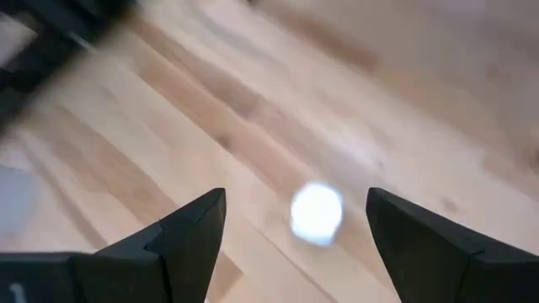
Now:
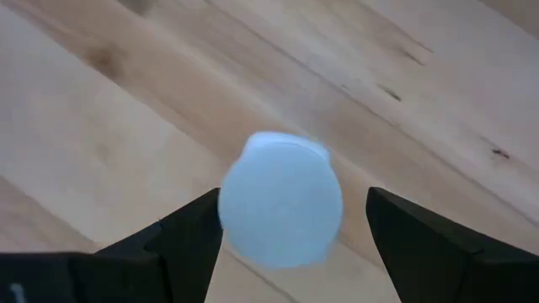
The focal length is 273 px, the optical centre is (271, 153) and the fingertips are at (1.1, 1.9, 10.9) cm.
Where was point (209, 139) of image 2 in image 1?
[275, 186]
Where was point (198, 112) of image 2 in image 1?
[270, 171]
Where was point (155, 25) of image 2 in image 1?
[252, 124]
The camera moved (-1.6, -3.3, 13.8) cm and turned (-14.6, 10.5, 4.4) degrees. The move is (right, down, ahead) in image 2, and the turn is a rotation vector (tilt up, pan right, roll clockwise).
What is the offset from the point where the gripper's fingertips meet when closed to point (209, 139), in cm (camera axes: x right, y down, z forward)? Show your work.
Same point in image 1: (275, 186)
Lens distortion: small, but the parallax is too slight for a reliable depth
Depth ≈ 17.0 cm
Right of the camera = (x - centre x) · depth / focal length = (209 - 271) · 17.0 / 273 = -3.9 cm
Down from the camera = (y - centre y) · depth / focal length = (139 - 153) · 17.0 / 273 = -0.9 cm
From the fingertips = (right, down, depth) - fingertips = (-3.9, -0.9, 17.0) - (1.1, 1.9, 10.9) = (-5.0, -2.8, 6.1) cm
If I closed now, would that point be between the fingertips? no
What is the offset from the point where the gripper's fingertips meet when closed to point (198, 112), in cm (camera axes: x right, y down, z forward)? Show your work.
Same point in image 1: (270, 171)
Lens distortion: small
With the camera's turn undone = (270, 171) rotated by (14.6, -10.5, -4.4) degrees = (217, 102)
Parallax in x = 217 - 198 = 19 px
Pixels from centre = 217 - 271 = -54 px
Depth = (focal length · move right - pixels from centre · move ahead) / parallax = (273 · (-1.6) - (-54) · 13.8) / 19 = (-436.8 - (-745.2)) / 19 = 308.4 / 19 = 16.2 cm
Right of the camera = (x - centre x) · depth / focal length = (198 - 271) · 16.2 / 273 = -4.3 cm
Down from the camera = (y - centre y) · depth / focal length = (112 - 153) · 16.2 / 273 = -2.4 cm
From the fingertips = (right, down, depth) - fingertips = (-4.3, -2.4, 16.2) - (1.1, 1.9, 10.9) = (-5.4, -4.3, 5.3) cm
If I closed now, would that point be between the fingertips? no
